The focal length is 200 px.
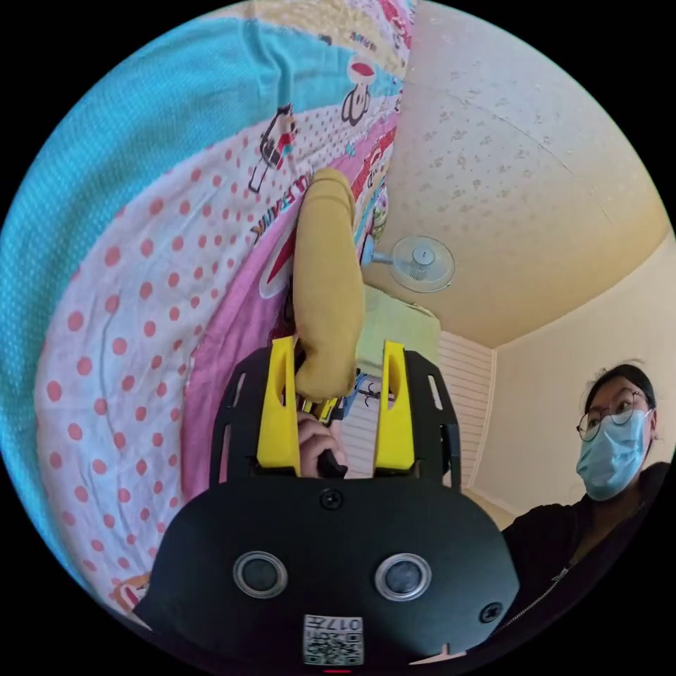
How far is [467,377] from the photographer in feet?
7.299

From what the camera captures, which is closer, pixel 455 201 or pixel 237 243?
pixel 237 243

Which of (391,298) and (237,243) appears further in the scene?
(391,298)

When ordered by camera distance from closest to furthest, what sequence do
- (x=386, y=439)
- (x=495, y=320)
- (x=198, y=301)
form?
(x=386, y=439), (x=198, y=301), (x=495, y=320)

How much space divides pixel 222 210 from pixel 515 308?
2336mm

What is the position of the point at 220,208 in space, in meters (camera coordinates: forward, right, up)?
(0.090, -0.072, 0.083)

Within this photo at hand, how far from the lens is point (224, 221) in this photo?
100 mm

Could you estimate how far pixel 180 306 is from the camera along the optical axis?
87 millimetres

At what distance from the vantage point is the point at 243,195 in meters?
0.106

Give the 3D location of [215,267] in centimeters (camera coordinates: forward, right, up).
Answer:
(10.9, -8.1, 5.2)

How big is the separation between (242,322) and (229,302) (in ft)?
0.105

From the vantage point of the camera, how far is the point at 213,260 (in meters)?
0.105

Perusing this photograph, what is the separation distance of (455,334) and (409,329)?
2.742 feet

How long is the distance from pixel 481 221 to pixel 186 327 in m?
1.554

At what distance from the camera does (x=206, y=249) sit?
94 mm

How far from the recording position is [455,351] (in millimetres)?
2276

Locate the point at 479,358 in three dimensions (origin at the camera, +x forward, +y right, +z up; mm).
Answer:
(2293, 1883, -162)

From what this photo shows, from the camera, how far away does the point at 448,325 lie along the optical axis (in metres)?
2.234

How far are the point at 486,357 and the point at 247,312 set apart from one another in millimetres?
3004

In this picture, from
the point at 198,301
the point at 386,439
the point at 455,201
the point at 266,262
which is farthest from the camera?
the point at 455,201

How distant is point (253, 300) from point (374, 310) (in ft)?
6.223

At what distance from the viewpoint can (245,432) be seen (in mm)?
69
